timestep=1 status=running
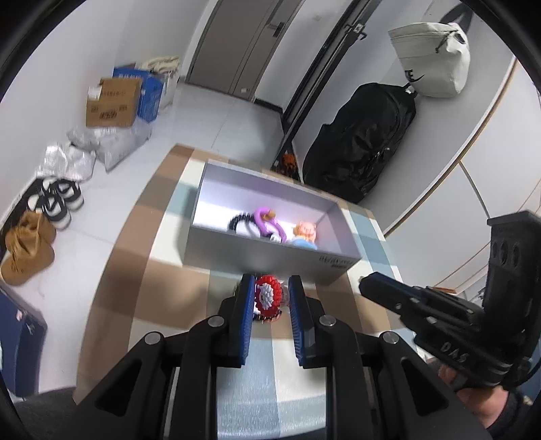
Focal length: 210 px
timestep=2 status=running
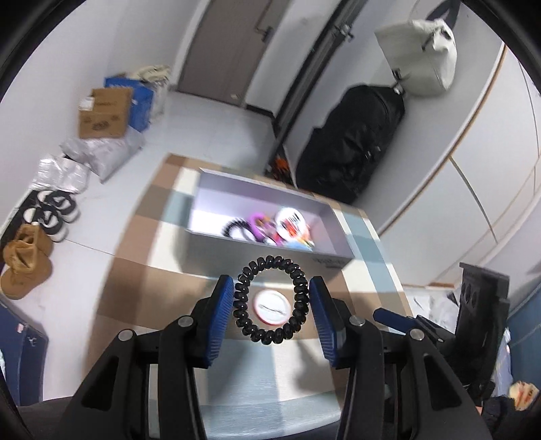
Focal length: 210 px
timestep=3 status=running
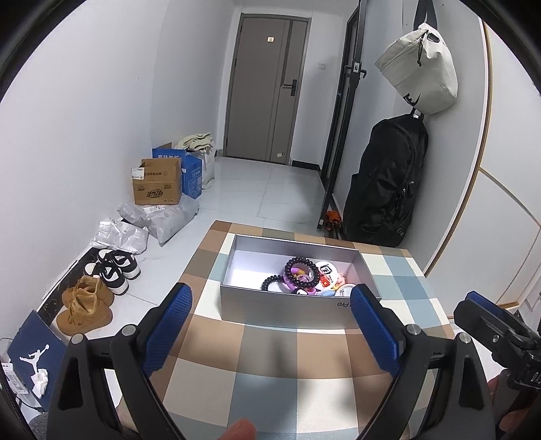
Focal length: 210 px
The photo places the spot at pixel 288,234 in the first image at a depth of 11.1 inches.
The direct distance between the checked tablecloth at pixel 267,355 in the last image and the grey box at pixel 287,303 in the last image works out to 2.5 inches.
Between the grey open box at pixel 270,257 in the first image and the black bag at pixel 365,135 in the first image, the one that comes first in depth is the grey open box.
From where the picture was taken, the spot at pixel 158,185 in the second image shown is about 10.1 inches away.
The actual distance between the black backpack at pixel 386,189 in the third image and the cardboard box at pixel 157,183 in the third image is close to 40.1 inches.
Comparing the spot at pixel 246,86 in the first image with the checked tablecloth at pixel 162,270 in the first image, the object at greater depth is the spot at pixel 246,86 in the first image.
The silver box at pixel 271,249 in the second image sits 7.2 inches from the camera.
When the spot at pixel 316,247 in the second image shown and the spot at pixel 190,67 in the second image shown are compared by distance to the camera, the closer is the spot at pixel 316,247 in the second image shown.
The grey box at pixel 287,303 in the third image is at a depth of 8.1 inches.
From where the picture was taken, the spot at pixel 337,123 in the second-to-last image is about 21.5 inches away.
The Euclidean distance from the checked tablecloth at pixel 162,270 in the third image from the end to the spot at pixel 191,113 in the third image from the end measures 61.8 inches.
